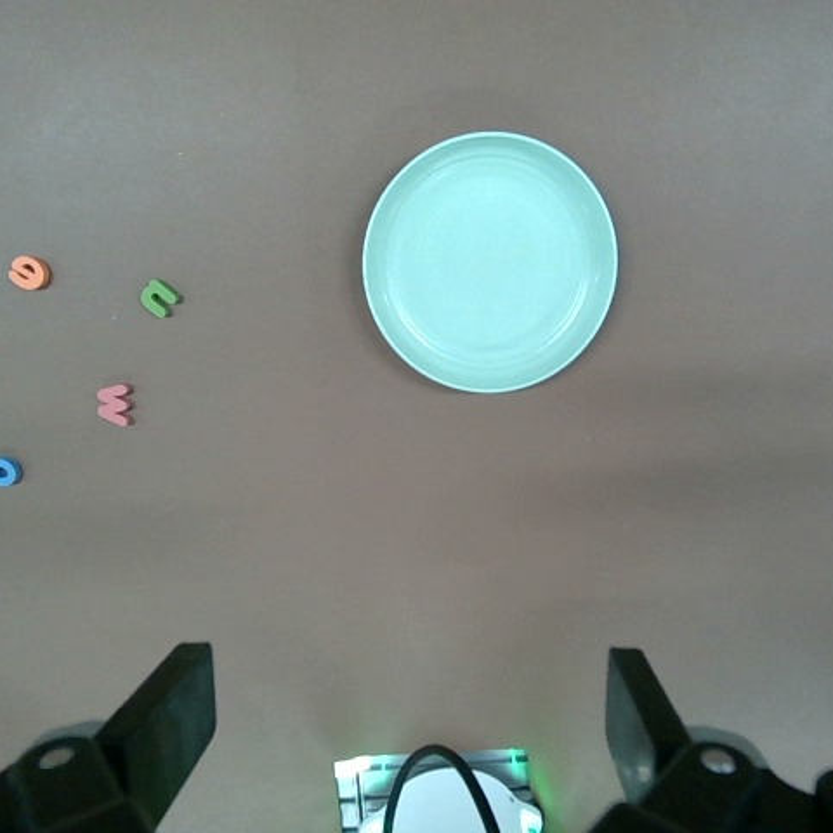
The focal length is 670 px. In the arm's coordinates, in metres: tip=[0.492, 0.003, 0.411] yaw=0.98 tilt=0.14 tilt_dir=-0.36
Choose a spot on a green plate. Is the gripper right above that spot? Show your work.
Green plate: pixel (490, 261)
Spot straight below the gripper: (425, 370)
Offset right in the image ≈ 0.054 m
Offset up in the image ≈ 0.085 m
Image right, in the arm's axes = (cos(yaw), sin(yaw)) = (cos(0.98), sin(0.98)) = (0.557, 0.830)
Image up, in the arm's axes = (-sin(yaw), cos(yaw)) = (-0.830, 0.557)
Move = offset right × image right + offset up × image up = 0.054 × (0.557, 0.830) + 0.085 × (-0.830, 0.557) = (-0.040, 0.092) m
New position = tip + move = (0.492, 0.003) + (-0.040, 0.092) = (0.452, 0.095) m
Distance to move = √((-0.040)² + 0.092²) = 0.100 m
Lined up (within 0.02 m)? 0.100 ≥ 0.02, so no
